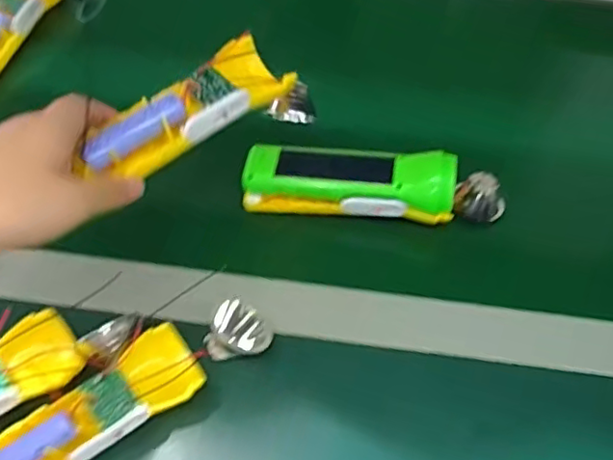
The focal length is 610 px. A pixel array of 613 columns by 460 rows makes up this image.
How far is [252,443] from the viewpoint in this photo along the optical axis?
38.9cm

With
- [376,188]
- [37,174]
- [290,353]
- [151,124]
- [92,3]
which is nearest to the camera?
[37,174]

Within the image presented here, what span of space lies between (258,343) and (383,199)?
5.70 inches

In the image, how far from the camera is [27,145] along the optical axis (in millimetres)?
315

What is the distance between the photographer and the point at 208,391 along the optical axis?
40.5 cm

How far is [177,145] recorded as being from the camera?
37.6 centimetres

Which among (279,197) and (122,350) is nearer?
(122,350)

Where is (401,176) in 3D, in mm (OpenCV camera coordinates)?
(72, -40, 458)

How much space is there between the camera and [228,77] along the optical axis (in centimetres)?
39.9

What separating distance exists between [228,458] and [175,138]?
20.1cm

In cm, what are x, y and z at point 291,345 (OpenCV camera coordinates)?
(-1.0, 7.8, 41.3)

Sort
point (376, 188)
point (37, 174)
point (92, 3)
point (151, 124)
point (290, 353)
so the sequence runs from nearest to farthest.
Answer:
point (37, 174), point (151, 124), point (290, 353), point (376, 188), point (92, 3)

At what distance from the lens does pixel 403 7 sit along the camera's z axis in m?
1.064

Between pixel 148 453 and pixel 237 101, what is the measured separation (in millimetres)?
226

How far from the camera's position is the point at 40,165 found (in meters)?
0.316

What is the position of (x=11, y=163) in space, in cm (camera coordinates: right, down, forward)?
(-14.2, -3.2, 30.7)

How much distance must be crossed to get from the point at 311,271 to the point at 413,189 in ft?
0.558

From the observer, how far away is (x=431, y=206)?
452mm

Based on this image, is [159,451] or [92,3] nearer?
[159,451]

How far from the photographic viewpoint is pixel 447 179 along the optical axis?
448 mm

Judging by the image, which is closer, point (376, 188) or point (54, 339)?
point (54, 339)

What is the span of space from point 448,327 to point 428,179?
0.110 metres

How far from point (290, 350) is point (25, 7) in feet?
1.396
